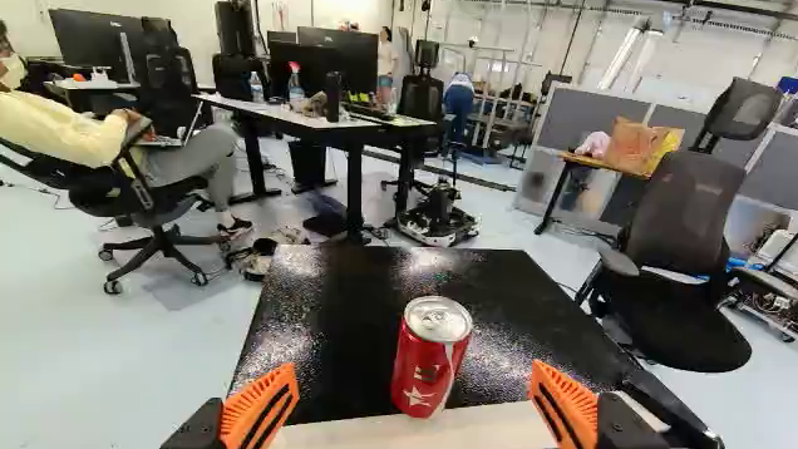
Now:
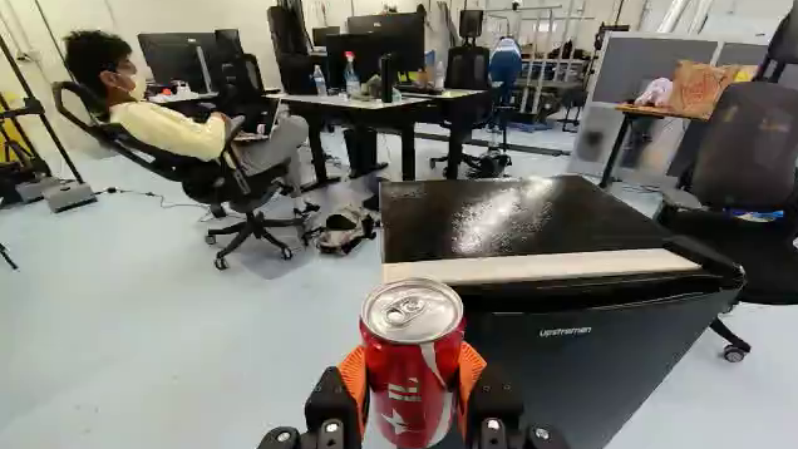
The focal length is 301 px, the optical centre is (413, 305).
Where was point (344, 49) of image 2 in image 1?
[289, 59]
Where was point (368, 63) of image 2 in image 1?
[317, 76]
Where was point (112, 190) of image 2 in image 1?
[1, 182]
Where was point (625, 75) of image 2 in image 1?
[567, 126]
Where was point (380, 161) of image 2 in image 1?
[329, 177]
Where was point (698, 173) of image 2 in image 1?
[634, 234]
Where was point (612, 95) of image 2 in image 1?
[555, 142]
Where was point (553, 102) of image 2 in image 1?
[502, 139]
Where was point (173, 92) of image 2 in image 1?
[86, 78]
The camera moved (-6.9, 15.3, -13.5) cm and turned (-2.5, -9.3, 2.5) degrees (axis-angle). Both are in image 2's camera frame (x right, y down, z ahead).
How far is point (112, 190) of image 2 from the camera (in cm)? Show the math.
Match in image 1: (1, 182)
Lens distortion: too large to triangulate
Depth by eye ≈ 298.0 cm
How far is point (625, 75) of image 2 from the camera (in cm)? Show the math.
Match in image 1: (567, 126)
Lens distortion: small
Without the rotation = (567, 126) rotated by (2.5, 9.3, -2.5) degrees = (631, 79)
Disparity in x = 631 - 625 = 6 px, too small to triangulate
Depth by eye ≈ 270.9 cm
